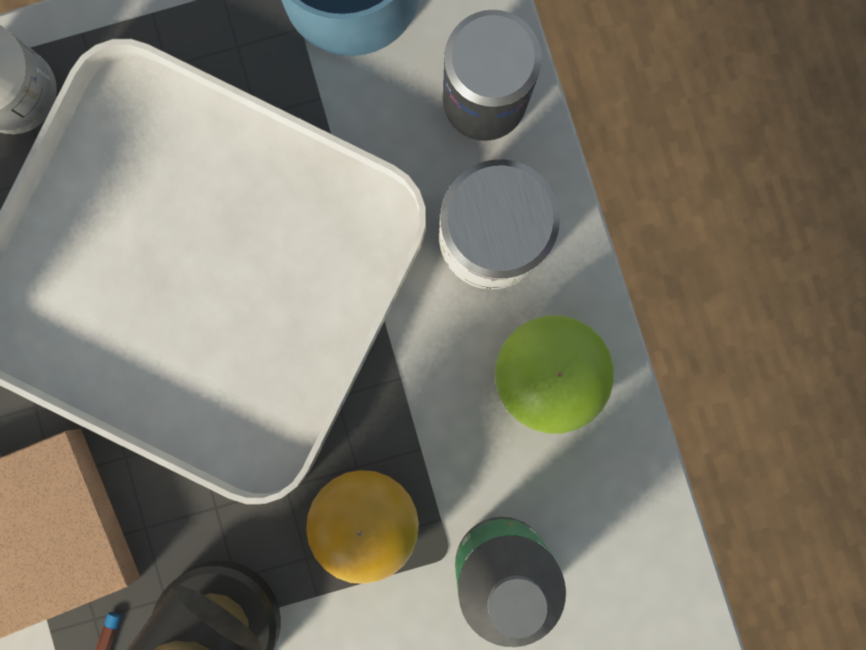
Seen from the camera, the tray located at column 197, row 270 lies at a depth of 952 millimeters.
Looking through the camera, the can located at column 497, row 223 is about 835 millimeters away.
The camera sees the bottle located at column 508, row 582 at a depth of 774 millimeters.
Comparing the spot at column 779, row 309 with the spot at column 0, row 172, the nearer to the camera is the spot at column 0, row 172.
